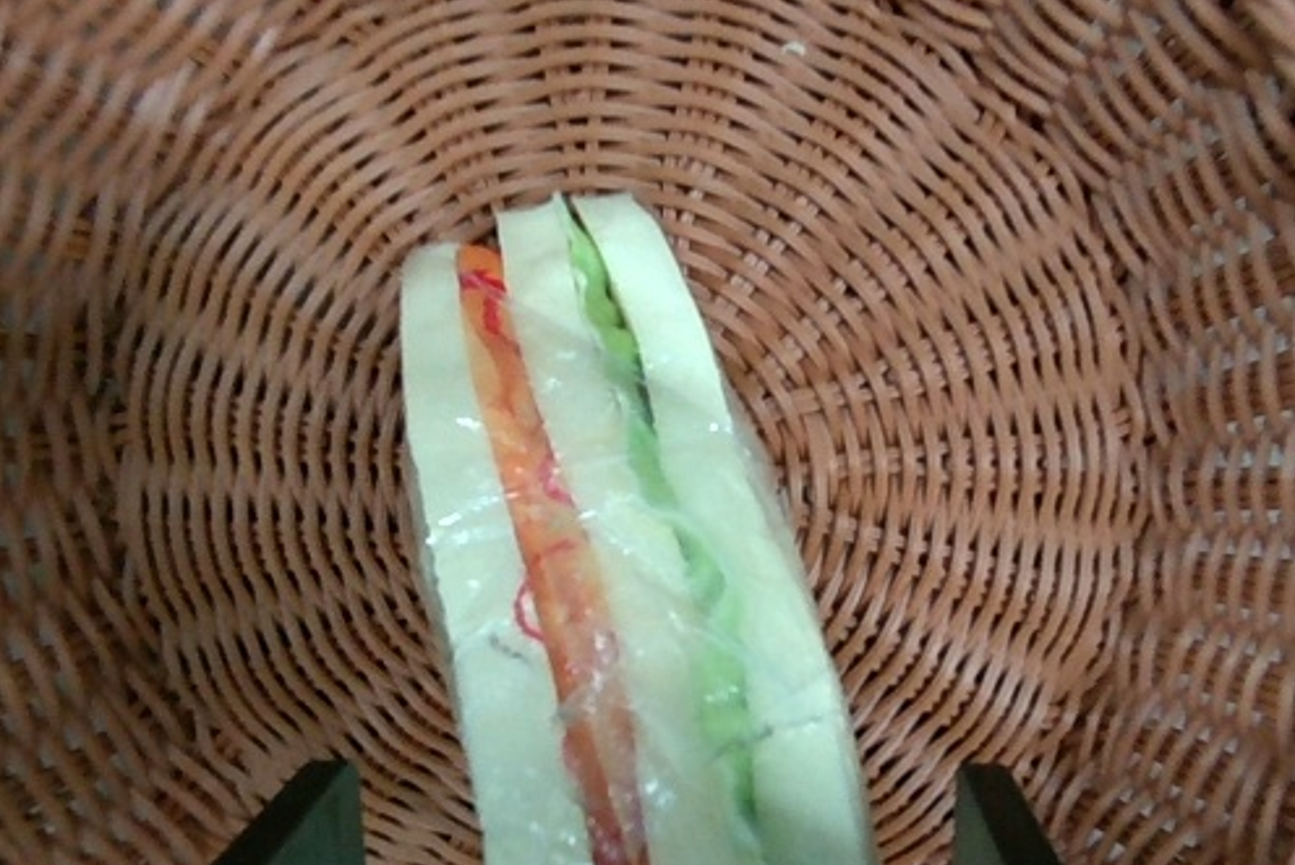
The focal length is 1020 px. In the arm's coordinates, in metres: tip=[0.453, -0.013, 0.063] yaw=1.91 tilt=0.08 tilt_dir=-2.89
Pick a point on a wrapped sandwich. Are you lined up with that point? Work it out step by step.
Wrapped sandwich: at (643, 680)
Going straight down, the gripper lands at: (665, 782)
Error right in the image ≈ 0.000 m
Error up in the image ≈ 0.027 m
Image right, in the arm's axes = (cos(yaw), sin(yaw)) = (cos(1.91), sin(1.91)) = (-0.333, 0.943)
Image up, in the arm's axes = (-sin(yaw), cos(yaw)) = (-0.943, -0.333)
Move = error right · image right + error up · image up = 0.000 · (-0.333, 0.943) + 0.027 · (-0.943, -0.333) = (-0.025, -0.009) m
Target = tip + move = (0.453, -0.013) + (-0.025, -0.009) = (0.428, -0.022) m
Distance to move = √((-0.025)² + (-0.009)²) = 0.027 m
Lined up (within 0.02 m)? 0.027 ≥ 0.02, so no
